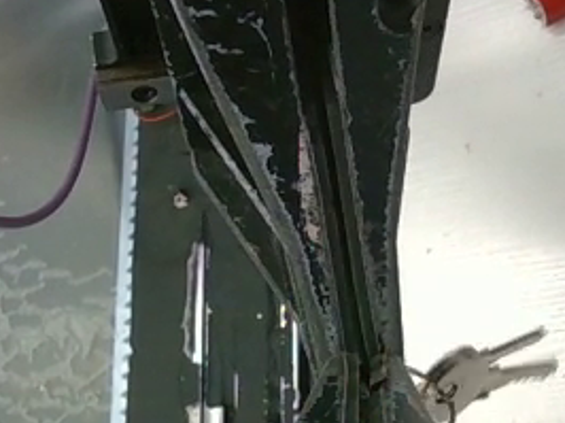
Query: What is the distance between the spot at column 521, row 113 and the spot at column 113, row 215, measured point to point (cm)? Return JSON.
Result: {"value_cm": 26.6}
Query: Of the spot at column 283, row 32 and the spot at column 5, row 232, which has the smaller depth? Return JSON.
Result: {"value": "spot at column 283, row 32"}
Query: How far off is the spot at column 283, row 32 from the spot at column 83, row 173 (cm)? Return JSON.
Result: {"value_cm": 45.5}
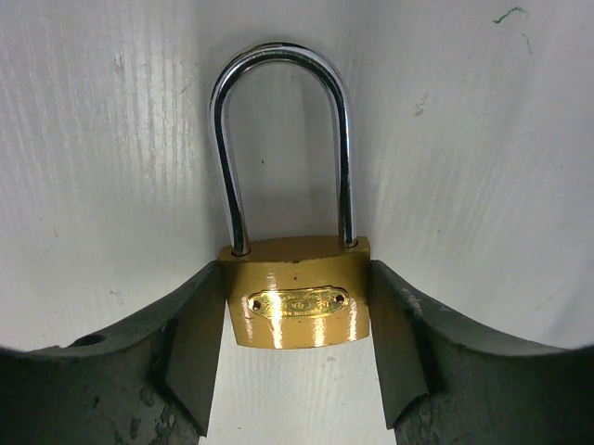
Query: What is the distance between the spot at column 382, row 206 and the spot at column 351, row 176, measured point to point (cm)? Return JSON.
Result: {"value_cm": 2.1}
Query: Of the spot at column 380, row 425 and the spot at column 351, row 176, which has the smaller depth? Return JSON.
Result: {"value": "spot at column 380, row 425"}
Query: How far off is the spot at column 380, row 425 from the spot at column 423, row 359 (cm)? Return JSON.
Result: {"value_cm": 3.4}
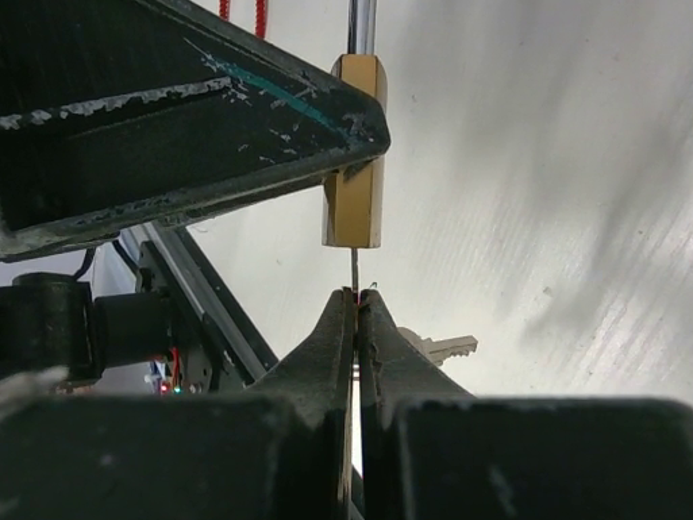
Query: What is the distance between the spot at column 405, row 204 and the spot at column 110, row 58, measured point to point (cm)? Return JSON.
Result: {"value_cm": 15.7}
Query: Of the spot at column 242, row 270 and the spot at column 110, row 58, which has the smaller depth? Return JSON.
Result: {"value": "spot at column 110, row 58"}
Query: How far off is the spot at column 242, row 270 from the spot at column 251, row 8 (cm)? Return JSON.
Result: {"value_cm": 18.2}
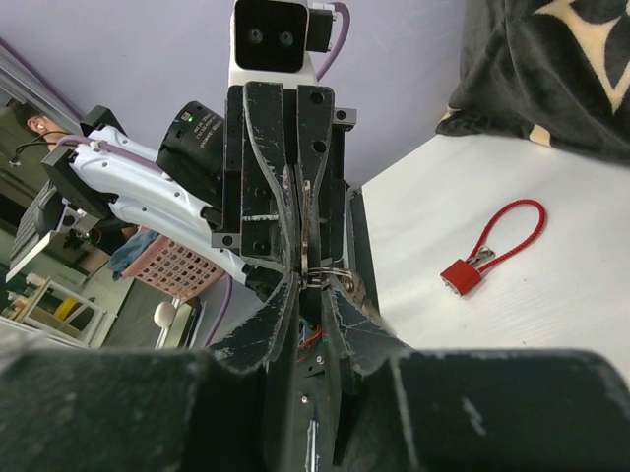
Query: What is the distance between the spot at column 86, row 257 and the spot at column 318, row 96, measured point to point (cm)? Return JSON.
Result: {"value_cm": 562.4}
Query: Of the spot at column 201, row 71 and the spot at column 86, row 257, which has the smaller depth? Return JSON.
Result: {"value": "spot at column 201, row 71"}
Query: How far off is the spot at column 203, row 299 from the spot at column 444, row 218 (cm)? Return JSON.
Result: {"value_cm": 60.4}
